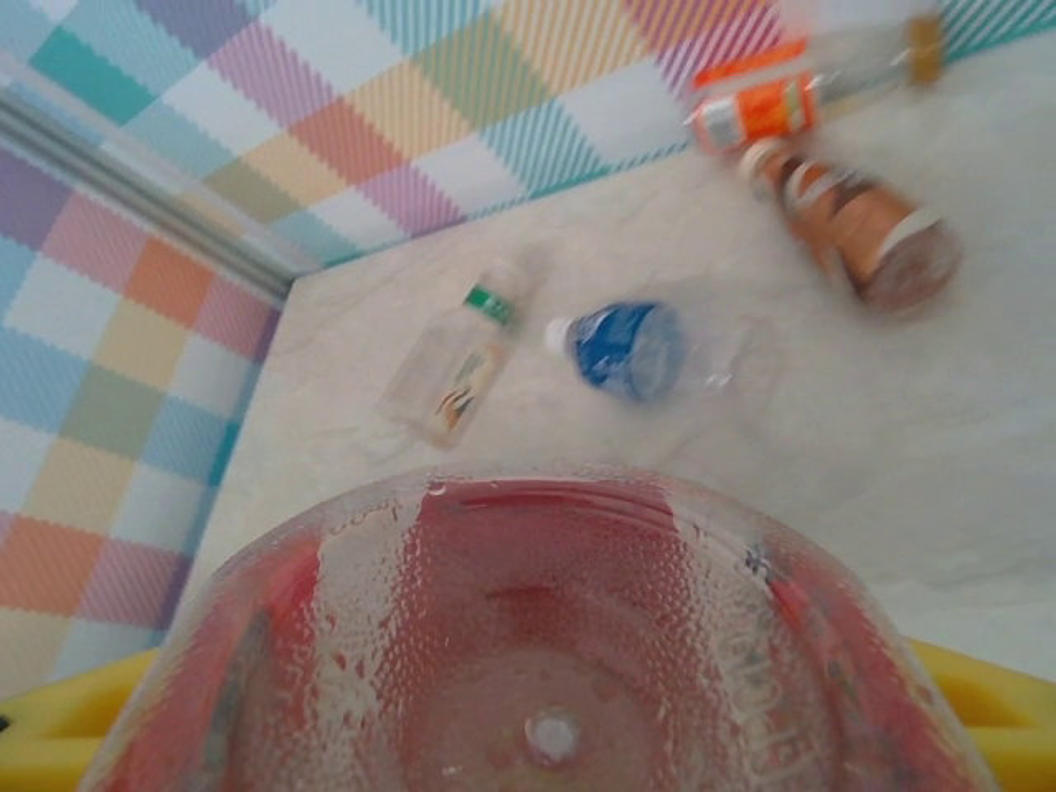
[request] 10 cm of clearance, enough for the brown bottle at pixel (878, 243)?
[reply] yep
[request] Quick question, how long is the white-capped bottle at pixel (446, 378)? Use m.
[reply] about 0.164 m
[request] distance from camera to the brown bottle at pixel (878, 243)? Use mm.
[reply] about 331 mm
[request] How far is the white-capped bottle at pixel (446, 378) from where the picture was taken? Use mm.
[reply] about 532 mm
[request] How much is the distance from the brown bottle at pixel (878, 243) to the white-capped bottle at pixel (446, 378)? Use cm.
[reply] about 32.3 cm
